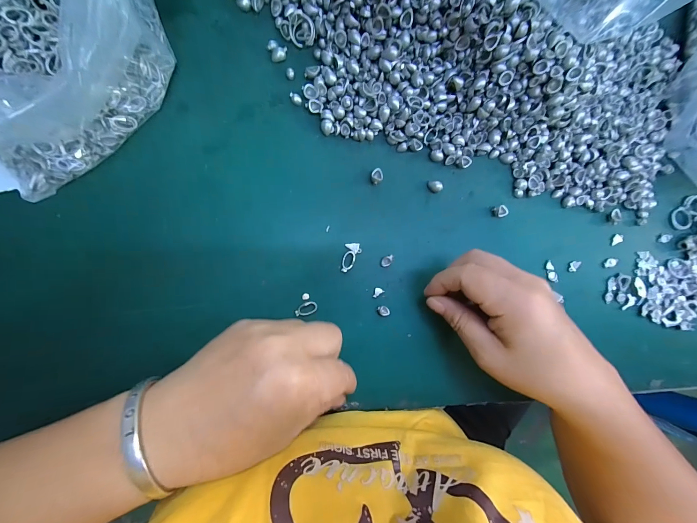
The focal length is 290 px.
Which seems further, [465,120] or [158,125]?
[465,120]

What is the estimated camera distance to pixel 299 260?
0.788 feet

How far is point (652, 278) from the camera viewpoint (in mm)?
279

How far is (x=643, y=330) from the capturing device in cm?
27.8

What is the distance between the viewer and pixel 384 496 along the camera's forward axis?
0.158 m

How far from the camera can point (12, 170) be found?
0.670 ft

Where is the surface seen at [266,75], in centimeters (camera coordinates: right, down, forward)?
(-6.7, -15.2, 24.0)

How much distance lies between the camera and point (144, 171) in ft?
0.740

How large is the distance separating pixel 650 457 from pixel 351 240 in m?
0.246

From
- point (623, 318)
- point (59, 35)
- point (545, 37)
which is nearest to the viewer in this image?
point (59, 35)

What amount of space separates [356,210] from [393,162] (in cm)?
5.4

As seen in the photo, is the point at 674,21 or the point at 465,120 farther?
the point at 674,21

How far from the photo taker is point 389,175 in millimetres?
252

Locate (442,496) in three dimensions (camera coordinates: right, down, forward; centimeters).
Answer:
(5.1, 12.8, 16.0)

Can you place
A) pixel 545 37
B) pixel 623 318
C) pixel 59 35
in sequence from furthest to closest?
pixel 623 318 > pixel 545 37 > pixel 59 35

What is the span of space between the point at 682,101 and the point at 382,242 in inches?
12.82

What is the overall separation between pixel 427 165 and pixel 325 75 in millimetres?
113

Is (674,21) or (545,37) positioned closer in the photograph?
(545,37)

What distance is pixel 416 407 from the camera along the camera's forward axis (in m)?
0.247

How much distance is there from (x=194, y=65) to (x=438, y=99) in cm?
19.8

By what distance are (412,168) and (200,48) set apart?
0.639ft

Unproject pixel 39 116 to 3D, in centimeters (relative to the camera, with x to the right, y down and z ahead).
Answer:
(-20.0, -9.4, 19.0)

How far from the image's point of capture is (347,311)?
0.242m
